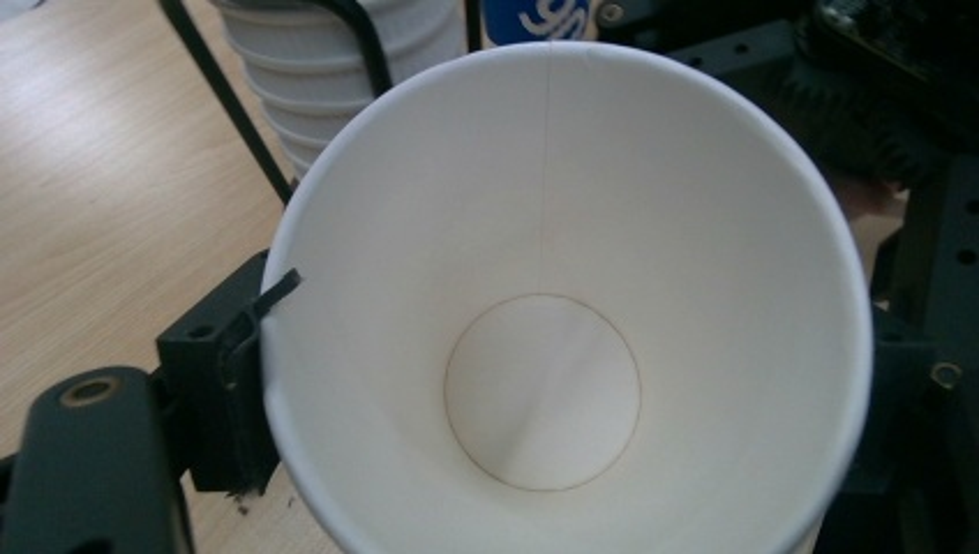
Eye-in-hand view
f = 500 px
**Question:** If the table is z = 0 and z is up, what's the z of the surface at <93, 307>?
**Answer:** It's 0.0 cm up.

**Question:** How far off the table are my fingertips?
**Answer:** The drop is 9.9 cm.

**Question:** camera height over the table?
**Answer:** It's 18.6 cm up.

